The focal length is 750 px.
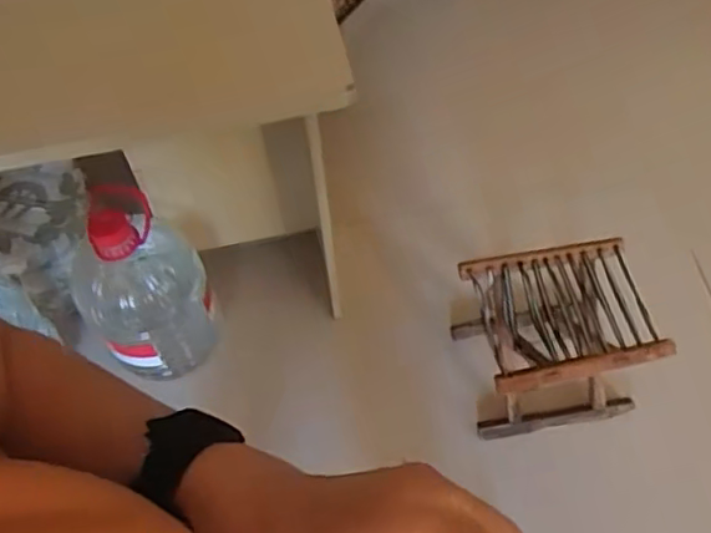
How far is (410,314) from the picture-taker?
1593 millimetres

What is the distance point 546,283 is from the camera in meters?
1.373

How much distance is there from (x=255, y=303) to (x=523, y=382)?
637 millimetres

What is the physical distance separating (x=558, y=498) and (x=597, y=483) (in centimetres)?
7.4

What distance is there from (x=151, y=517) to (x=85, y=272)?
1267mm

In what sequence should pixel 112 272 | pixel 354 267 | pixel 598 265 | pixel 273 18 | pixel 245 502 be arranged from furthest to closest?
pixel 354 267
pixel 112 272
pixel 598 265
pixel 273 18
pixel 245 502

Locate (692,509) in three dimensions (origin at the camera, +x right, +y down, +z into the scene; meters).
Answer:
(0.577, 0.417, 1.303)

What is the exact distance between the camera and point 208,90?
1057 mm

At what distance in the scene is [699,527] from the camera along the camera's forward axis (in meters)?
1.287

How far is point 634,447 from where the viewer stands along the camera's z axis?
1.382m

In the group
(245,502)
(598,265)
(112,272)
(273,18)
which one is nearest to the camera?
(245,502)

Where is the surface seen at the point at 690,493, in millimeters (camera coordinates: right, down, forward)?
(578, 392, 1313)

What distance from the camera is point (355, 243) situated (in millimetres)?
2069

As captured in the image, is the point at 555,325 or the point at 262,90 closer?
the point at 262,90

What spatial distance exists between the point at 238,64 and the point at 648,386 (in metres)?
0.961

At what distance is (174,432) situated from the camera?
1.126ft

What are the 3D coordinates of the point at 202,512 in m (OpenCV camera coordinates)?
(-0.065, 0.105, 0.320)

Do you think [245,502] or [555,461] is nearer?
[245,502]

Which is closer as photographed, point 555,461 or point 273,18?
point 273,18

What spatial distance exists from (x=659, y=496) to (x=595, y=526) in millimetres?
122

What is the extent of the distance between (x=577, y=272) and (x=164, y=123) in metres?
0.750

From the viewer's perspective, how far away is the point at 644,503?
4.388 ft

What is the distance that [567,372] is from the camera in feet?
4.060
